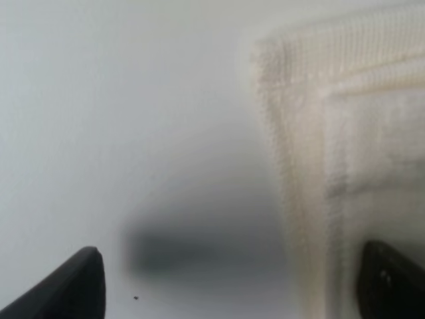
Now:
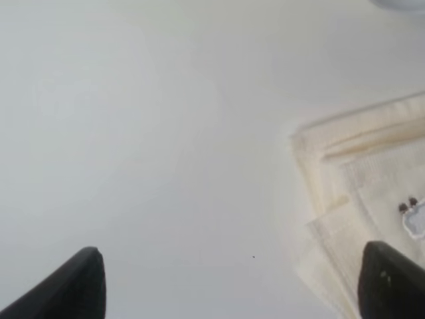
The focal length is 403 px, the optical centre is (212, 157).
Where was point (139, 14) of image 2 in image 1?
out of view
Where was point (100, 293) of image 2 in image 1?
on the gripper
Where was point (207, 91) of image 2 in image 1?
out of view
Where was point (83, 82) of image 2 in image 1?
out of view
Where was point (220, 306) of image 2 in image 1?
out of view
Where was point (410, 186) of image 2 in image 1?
out of view
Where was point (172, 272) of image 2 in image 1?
out of view
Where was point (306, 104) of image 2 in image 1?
out of view
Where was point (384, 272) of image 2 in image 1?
on the gripper
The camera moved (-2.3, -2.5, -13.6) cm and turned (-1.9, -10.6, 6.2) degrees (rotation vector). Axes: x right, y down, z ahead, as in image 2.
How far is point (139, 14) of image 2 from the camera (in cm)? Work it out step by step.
In image 1: out of view, so can't triangulate
Depth: about 24.0 cm
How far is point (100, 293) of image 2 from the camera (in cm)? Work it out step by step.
In image 1: it moves with the camera, so can't triangulate
Depth: about 10.7 cm
